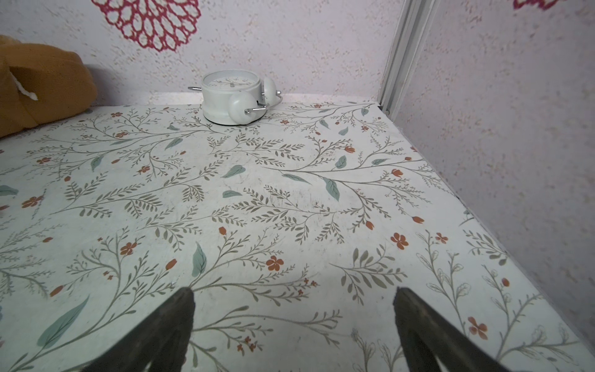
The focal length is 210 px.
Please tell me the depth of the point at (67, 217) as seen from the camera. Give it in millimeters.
217
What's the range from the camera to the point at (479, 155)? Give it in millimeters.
294
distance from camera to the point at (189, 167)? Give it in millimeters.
280
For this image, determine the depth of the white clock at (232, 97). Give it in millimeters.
322
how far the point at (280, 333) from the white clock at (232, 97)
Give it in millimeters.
296
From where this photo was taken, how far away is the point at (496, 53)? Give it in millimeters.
265
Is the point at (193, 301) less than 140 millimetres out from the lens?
Yes.
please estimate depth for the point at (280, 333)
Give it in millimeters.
155
